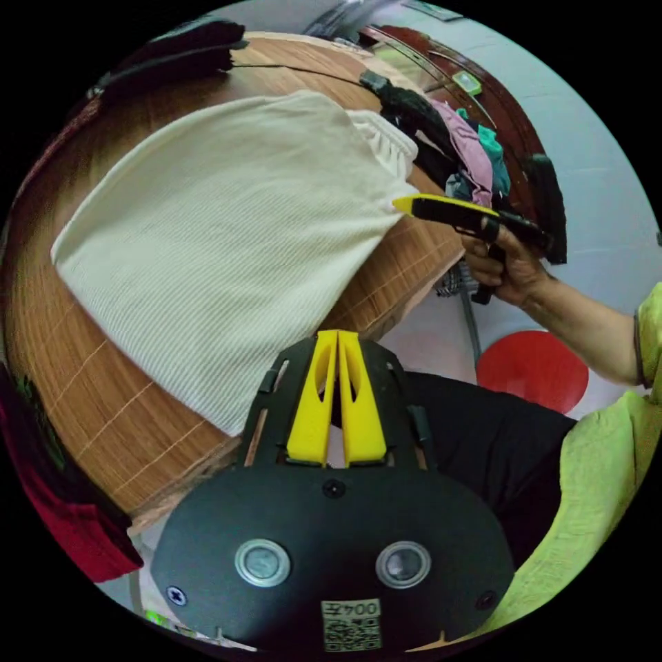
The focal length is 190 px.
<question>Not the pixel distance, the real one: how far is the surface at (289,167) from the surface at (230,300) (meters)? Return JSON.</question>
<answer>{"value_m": 0.187}</answer>
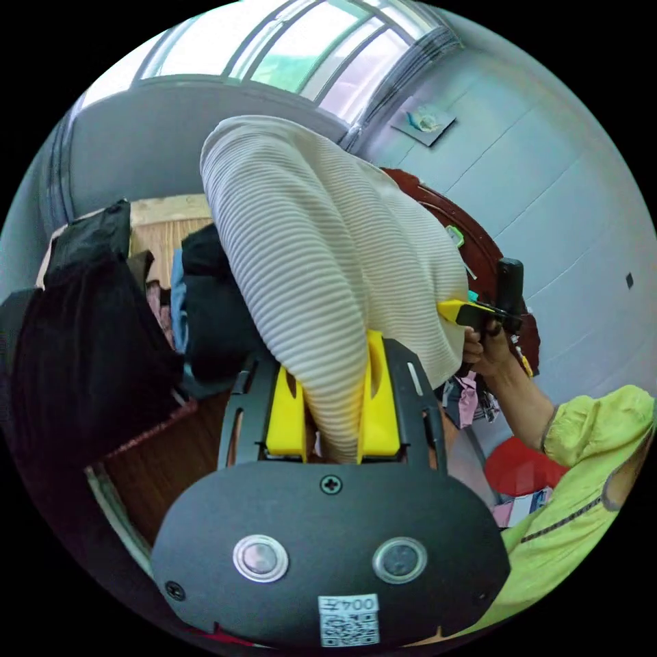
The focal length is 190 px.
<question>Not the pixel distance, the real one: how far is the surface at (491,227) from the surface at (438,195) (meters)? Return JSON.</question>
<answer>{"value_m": 0.524}</answer>
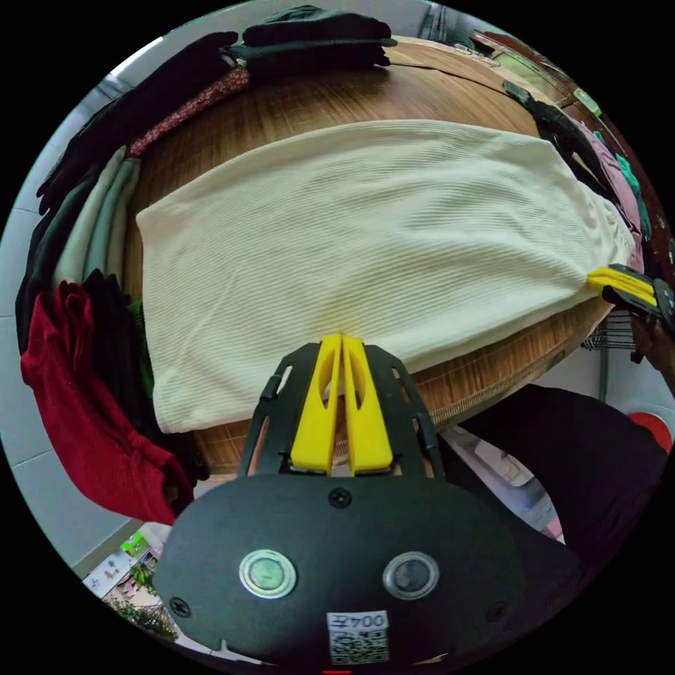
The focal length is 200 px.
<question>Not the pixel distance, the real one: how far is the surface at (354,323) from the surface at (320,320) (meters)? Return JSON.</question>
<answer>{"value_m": 0.027}</answer>
